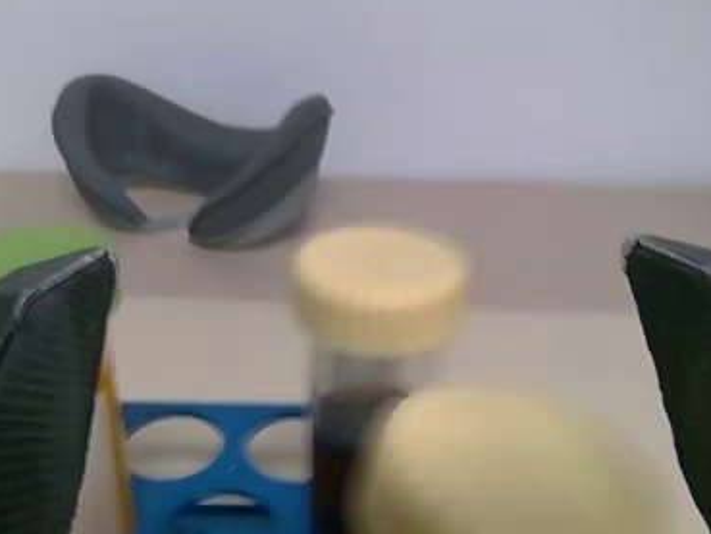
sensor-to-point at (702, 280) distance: 84 mm
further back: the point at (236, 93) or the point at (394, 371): The point at (236, 93)
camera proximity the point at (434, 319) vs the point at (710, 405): The point at (710, 405)
